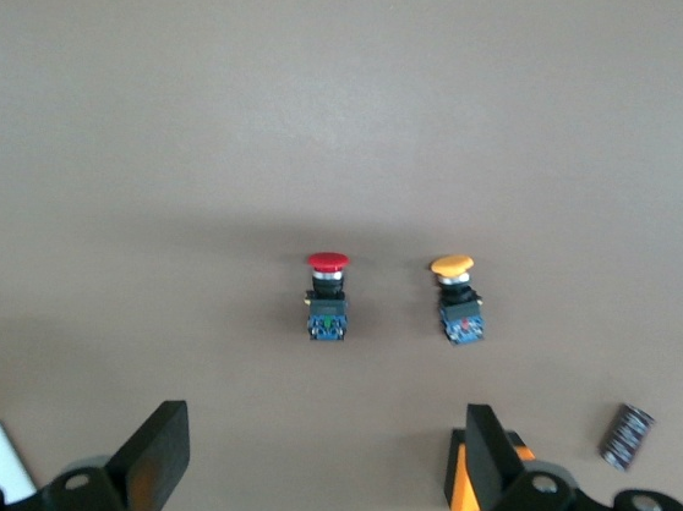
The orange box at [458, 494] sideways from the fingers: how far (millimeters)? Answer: 106 millimeters right, approximately.
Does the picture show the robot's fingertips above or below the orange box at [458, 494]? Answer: In the picture, the robot's fingertips are above the orange box at [458, 494].
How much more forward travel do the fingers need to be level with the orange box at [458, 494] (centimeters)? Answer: Estimated 26.8 centimeters.
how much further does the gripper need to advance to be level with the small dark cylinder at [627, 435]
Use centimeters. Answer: The small dark cylinder at [627, 435] is 30.0 centimeters ahead.
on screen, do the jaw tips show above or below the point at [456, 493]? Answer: The jaw tips appear above the point at [456, 493] in the 2D image.
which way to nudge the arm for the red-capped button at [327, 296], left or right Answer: That's left.
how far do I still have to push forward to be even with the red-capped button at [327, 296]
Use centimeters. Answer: Still 27.6 centimeters.
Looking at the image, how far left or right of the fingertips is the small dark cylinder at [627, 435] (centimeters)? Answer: Something like 28.6 centimeters right.
